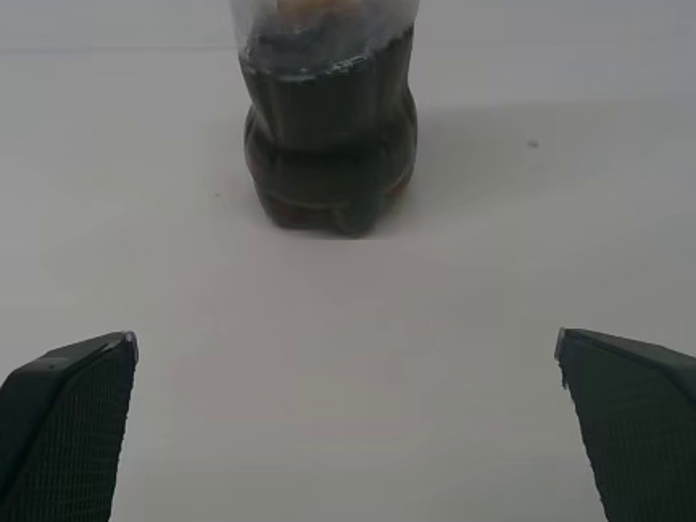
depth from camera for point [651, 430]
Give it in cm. 8.0cm or so.
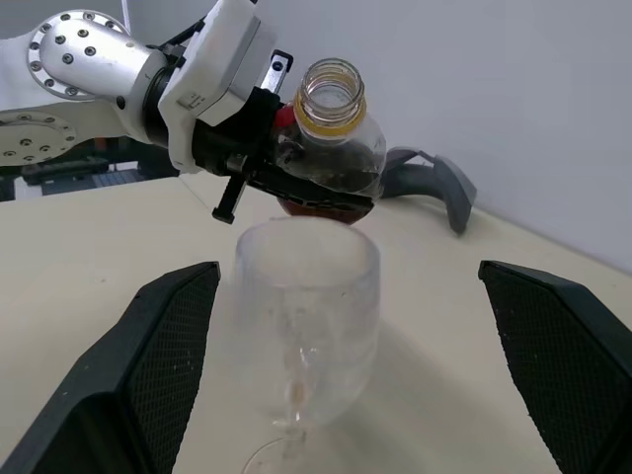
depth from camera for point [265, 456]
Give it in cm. 25.5cm or so.
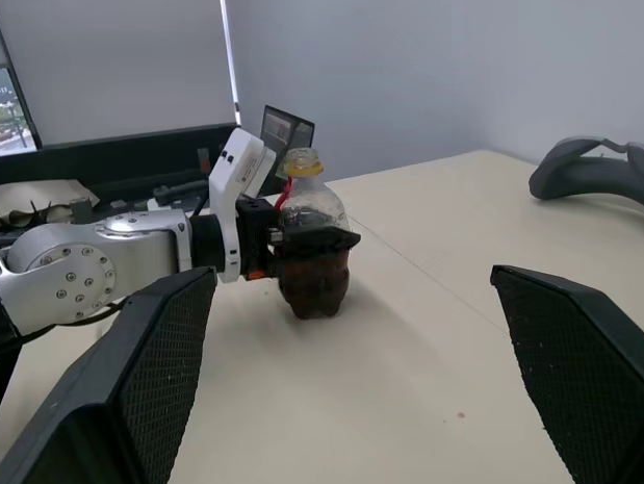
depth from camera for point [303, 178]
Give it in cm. 35.4cm or so.
